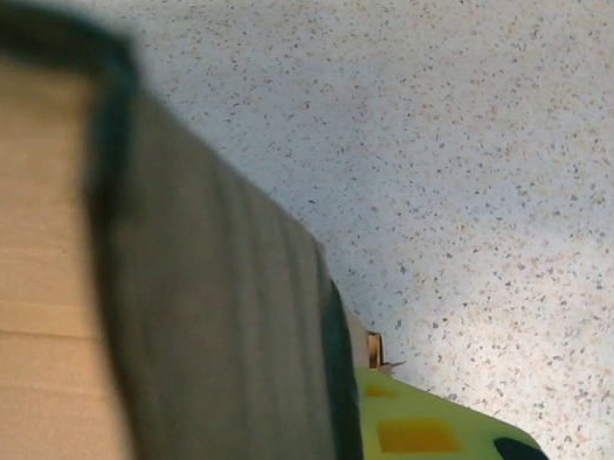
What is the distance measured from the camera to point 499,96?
11.56 inches

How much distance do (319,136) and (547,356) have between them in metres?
0.191

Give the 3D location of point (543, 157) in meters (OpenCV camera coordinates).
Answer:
(0.147, -0.045, 0.275)

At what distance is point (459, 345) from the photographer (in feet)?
0.818

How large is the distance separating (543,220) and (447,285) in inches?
2.76

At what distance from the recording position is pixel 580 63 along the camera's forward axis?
291mm

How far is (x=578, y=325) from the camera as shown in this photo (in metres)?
0.242

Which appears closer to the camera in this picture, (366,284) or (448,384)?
(448,384)

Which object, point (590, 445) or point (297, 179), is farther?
point (297, 179)

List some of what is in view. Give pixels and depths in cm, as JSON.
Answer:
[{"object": "yellow-green moulding", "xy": [423, 438], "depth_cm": 7.2}]

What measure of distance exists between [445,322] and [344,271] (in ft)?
0.212

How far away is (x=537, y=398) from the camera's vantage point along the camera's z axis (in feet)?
0.769

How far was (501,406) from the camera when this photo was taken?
0.236 meters

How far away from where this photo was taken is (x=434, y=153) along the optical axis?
288 millimetres

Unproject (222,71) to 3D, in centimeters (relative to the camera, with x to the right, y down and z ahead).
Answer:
(-6.2, -11.7, 33.7)

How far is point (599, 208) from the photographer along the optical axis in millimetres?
260

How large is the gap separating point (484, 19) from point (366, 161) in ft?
0.456

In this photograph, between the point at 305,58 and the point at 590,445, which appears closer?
the point at 590,445
